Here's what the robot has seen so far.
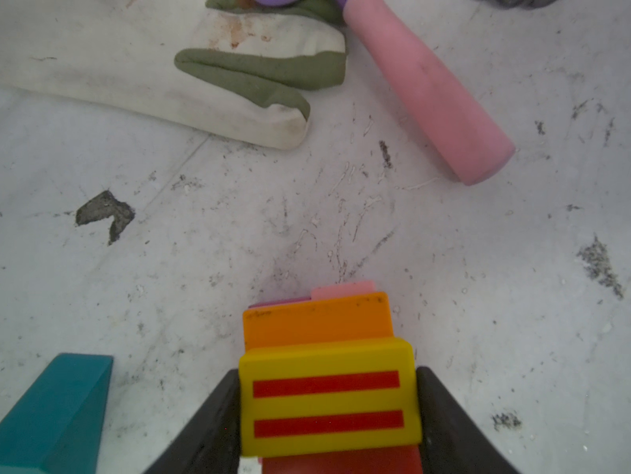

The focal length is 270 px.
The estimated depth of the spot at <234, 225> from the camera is 6 inches.
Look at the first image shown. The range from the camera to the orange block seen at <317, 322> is 4 inches.
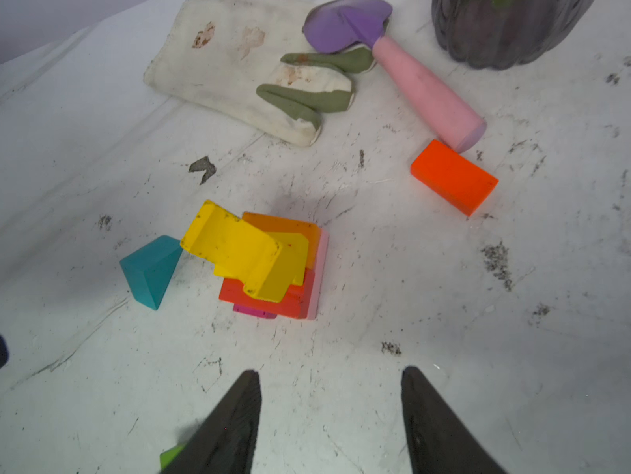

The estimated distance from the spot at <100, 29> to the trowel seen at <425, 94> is 19 inches.
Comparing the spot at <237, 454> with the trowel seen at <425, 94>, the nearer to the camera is the spot at <237, 454>.
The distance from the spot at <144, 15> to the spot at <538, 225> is 20 inches.
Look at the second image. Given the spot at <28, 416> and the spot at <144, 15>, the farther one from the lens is the spot at <144, 15>.
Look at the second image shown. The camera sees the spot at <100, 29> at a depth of 16 inches.
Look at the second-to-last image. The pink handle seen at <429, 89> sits 5 inches from the camera.
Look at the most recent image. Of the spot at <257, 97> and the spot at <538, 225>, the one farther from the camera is the spot at <257, 97>.
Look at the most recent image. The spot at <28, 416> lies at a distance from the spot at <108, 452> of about 4 inches.
